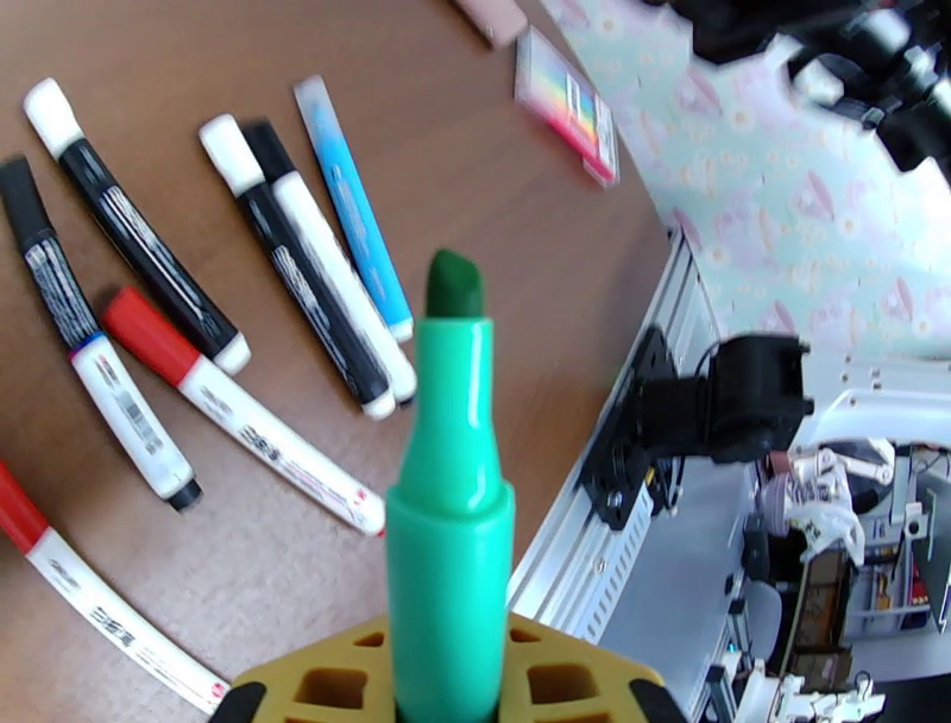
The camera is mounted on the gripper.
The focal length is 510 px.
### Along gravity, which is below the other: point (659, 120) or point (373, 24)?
Point (373, 24)

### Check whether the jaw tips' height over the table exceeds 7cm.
Yes

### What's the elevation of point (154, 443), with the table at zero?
Approximately 1.6cm

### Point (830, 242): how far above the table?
Approximately 19.5cm

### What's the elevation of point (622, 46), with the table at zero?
Approximately 3.5cm

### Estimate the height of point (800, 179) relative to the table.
Approximately 17.8cm

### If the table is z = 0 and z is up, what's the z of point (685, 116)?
Approximately 6.5cm

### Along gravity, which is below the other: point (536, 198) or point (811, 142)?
Point (536, 198)

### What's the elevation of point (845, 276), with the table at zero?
Approximately 20.6cm

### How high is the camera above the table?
Approximately 18.7cm

